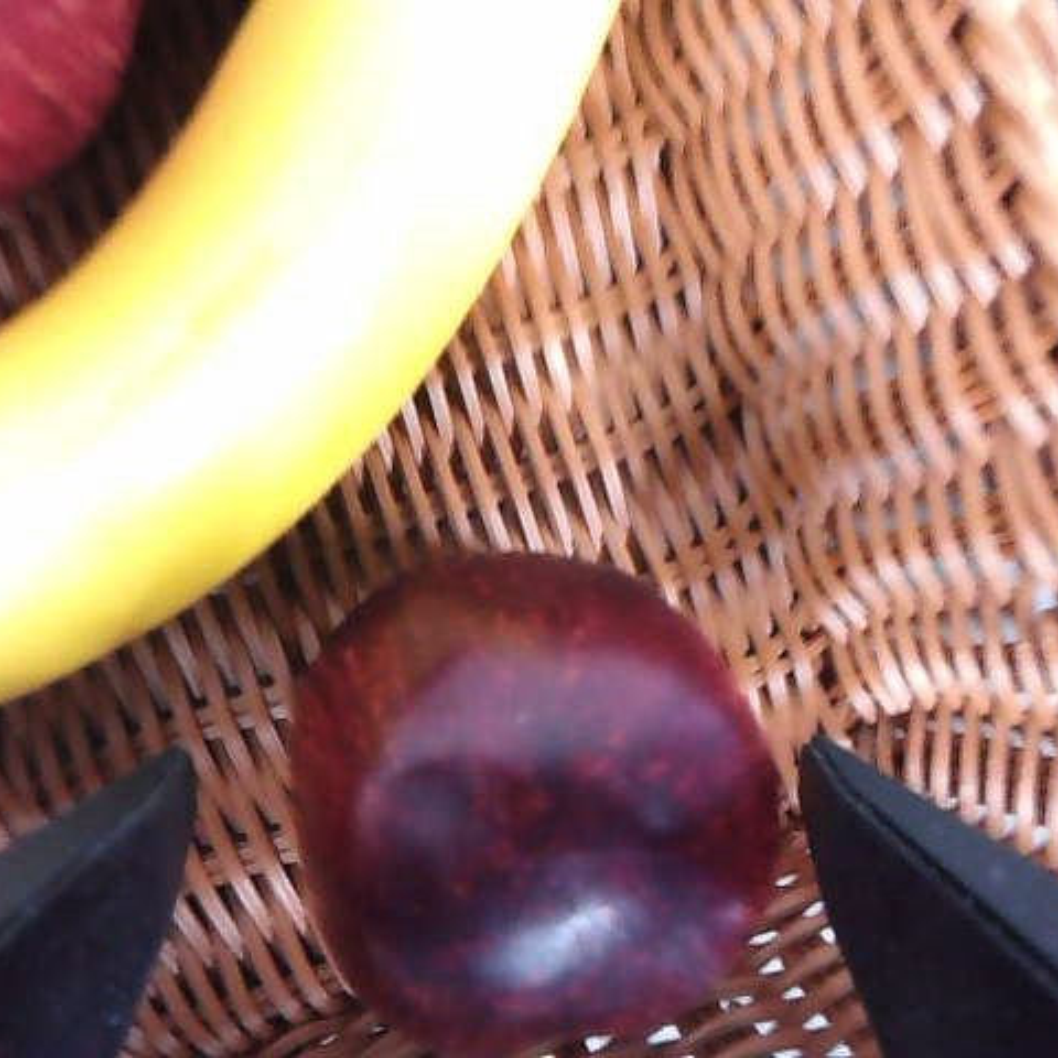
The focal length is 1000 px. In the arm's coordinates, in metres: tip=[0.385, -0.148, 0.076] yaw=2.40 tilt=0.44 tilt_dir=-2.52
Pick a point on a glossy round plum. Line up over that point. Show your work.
Glossy round plum: at (534, 801)
Going straight down, the gripper lands at: (509, 770)
Gap right in the picture ≈ 0.001 m
Gap up in the picture ≈ -0.001 m
Picture right, in the arm's axes = (cos(yaw), sin(yaw)) = (cos(2.40), sin(2.40)) = (-0.737, 0.675)
Picture up, in the arm's axes = (-sin(yaw), cos(yaw)) = (-0.675, -0.737)
Move = gap right × picture right + gap up × picture up = 0.001 × (-0.737, 0.675) + (-0.001) × (-0.675, -0.737) = (0.000, 0.001) m
New position = tip + move = (0.385, -0.148) + (0.000, 0.001) = (0.385, -0.147) m
Distance to move = √(0.000² + 0.001²) = 0.001 m
Already lined up (within 0.02 m)? 0.001 < 0.02, so yes
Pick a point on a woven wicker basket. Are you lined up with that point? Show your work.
Woven wicker basket: at (926, 441)
Going straight down, the gripper lands at: (509, 770)
Gap right in the picture ≈ 0.060 m
Gap up in the picture ≈ 0.043 m
Picture right, in the arm's axes = (cos(yaw), sin(yaw)) = (cos(2.40), sin(2.40)) = (-0.737, 0.675)
Picture up, in the arm's axes = (-sin(yaw), cos(yaw)) = (-0.675, -0.737)
Move = gap right × picture right + gap up × picture up = 0.060 × (-0.737, 0.675) + 0.043 × (-0.675, -0.737) = (-0.073, 0.009) m
New position = tip + move = (0.385, -0.148) + (-0.073, 0.009) = (0.312, -0.139) m
Distance to move = √((-0.073)² + 0.009²) = 0.074 m
Lined up (within 0.02 m)? 0.074 ≥ 0.02, so no
